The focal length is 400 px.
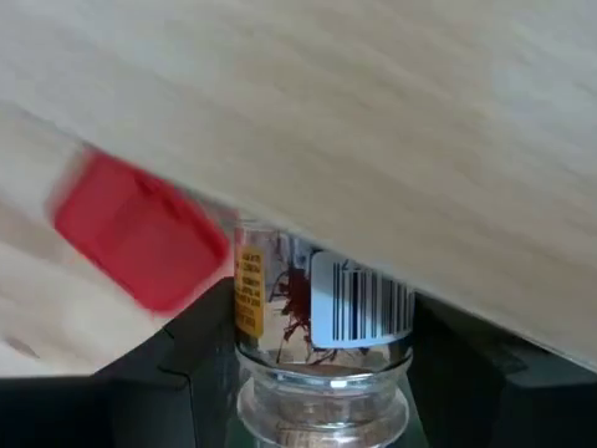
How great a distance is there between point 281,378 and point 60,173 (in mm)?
214

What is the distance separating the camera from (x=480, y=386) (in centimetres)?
6.5

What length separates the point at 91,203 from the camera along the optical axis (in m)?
0.151

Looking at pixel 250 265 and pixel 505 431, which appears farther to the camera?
pixel 250 265

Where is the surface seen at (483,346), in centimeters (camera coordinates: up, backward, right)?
(-2.1, -6.9, 3.1)

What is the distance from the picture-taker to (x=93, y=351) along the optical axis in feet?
0.925

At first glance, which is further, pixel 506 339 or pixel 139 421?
pixel 506 339

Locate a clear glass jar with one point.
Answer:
[326,326]

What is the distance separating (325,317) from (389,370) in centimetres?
1.8

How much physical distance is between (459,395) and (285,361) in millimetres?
32

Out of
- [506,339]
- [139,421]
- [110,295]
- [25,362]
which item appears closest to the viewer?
[139,421]

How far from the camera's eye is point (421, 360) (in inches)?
3.34

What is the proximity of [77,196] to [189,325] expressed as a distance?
104 millimetres

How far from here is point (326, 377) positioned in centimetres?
7.9

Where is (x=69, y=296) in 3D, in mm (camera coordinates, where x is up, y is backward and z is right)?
(-49, -266, -156)

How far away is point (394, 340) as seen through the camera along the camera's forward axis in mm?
81

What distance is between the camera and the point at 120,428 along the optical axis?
0.121ft

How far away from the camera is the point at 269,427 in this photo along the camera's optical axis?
0.264ft
